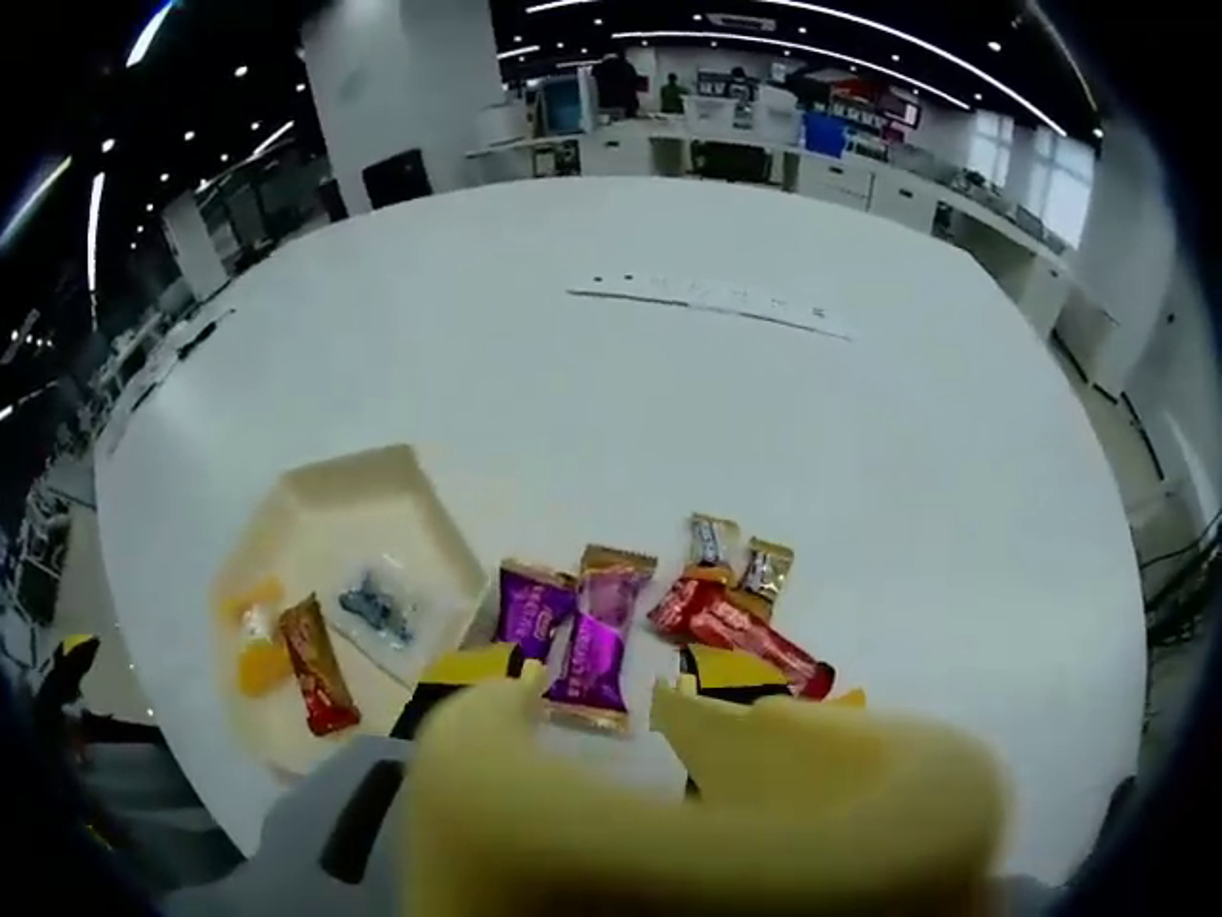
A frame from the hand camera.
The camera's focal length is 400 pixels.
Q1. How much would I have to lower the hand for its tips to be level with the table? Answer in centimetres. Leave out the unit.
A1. 5.9

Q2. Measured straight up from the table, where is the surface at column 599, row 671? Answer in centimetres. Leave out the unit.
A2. 1.9

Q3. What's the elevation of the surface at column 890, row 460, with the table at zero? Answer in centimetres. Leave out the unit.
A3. 0.0

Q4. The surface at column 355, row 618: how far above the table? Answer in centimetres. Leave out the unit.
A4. 1.6

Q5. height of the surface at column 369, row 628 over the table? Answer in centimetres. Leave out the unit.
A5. 1.7

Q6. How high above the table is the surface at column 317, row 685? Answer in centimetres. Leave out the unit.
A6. 2.0

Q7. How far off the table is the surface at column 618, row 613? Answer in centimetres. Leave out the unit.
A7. 1.8

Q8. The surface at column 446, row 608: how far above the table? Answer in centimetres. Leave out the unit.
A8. 1.6

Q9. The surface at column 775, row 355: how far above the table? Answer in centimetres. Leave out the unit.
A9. 0.0

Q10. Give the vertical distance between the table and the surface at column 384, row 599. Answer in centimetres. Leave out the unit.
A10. 2.2

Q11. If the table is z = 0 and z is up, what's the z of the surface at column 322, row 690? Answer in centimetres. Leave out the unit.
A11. 2.0

